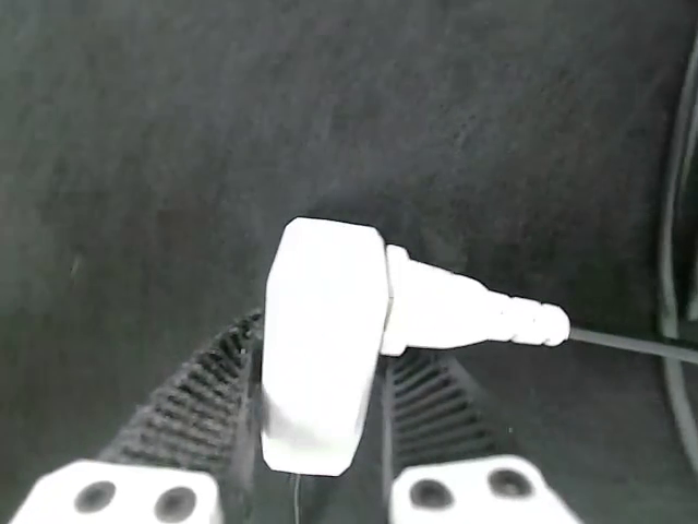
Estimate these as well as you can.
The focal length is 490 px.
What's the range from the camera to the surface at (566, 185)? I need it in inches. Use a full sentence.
The camera sees the surface at (566, 185) at a depth of 4.0 inches.
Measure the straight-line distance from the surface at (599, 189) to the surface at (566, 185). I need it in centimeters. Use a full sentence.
A string stretched from the surface at (599, 189) to the surface at (566, 185) would measure 0.7 centimeters.
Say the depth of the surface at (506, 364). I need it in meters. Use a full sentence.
The camera is separated from the surface at (506, 364) by 0.122 meters.
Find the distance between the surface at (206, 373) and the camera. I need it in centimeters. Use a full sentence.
The distance between the lens and the surface at (206, 373) is 10.1 centimeters.
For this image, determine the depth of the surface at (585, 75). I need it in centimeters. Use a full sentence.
The surface at (585, 75) is at a depth of 9.4 centimeters.
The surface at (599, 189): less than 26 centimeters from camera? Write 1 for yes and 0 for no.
1
